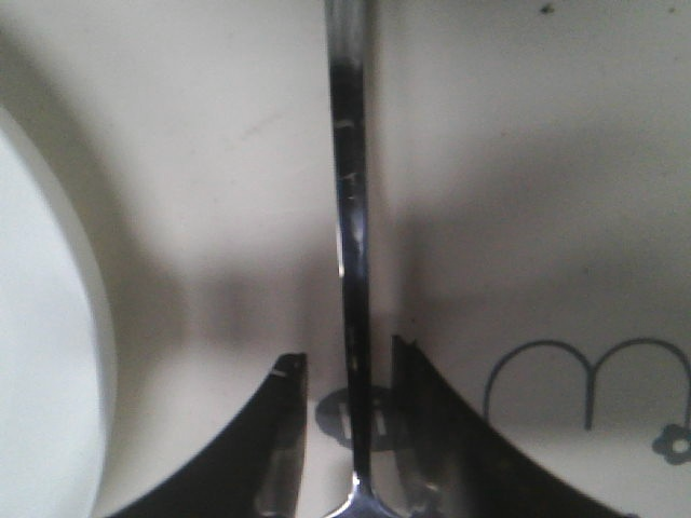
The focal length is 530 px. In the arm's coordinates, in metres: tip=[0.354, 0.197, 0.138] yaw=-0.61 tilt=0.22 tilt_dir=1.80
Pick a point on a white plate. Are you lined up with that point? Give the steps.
White plate: pixel (56, 339)
Where the gripper would land: (366, 360)
Error right in the picture: about -0.076 m
Error up in the picture: about 0.007 m
Picture right, in the arm's axes = (cos(yaw), sin(yaw)) = (cos(-0.61), sin(-0.61)) = (0.820, -0.573)
Picture up, in the arm's axes = (-sin(yaw), cos(yaw)) = (0.573, 0.820)
Move = error right * picture right + error up * picture up = -0.076 * (0.820, -0.573) + 0.007 * (0.573, 0.820) = (-0.058, 0.049) m
Goal = tip + move = (0.354, 0.197) + (-0.058, 0.049) = (0.296, 0.246) m
Distance to move = sqrt((-0.058)^2 + 0.049^2) = 0.076 m
Lined up (within 0.02 m)? 0.076 >= 0.02, so no
